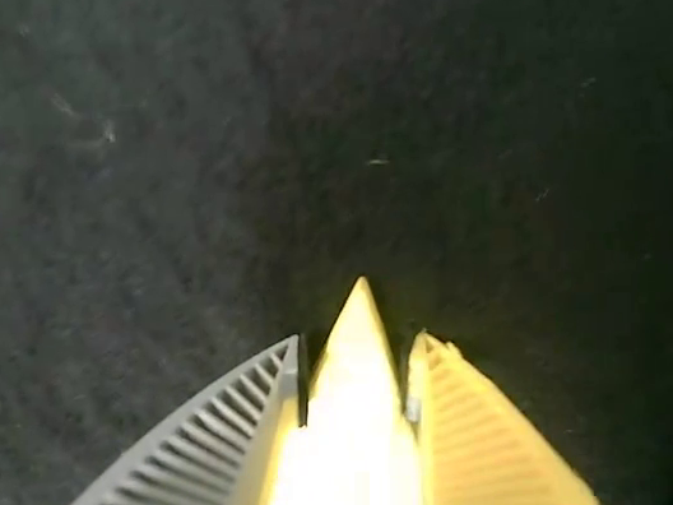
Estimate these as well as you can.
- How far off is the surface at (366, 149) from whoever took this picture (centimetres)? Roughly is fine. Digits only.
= 10
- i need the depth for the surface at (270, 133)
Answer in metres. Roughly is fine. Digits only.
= 0.10
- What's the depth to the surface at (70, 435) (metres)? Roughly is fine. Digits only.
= 0.12
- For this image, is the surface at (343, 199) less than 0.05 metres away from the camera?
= No.
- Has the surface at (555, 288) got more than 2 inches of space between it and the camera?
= Yes.
